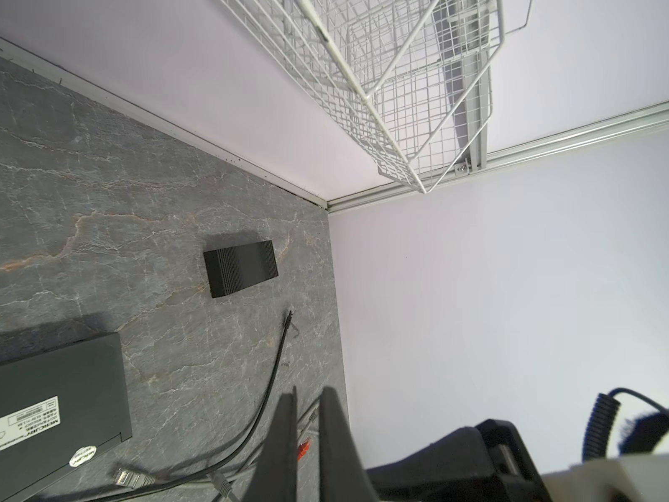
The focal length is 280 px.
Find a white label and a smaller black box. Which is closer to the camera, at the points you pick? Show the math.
White label: pixel (35, 419), depth ~ 22.8 cm
Smaller black box: pixel (238, 265), depth ~ 44.6 cm
Depths: 22.8 < 44.6
Answer: white label
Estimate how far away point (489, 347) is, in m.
0.674
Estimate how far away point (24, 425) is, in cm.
22.2
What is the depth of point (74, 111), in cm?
30.8
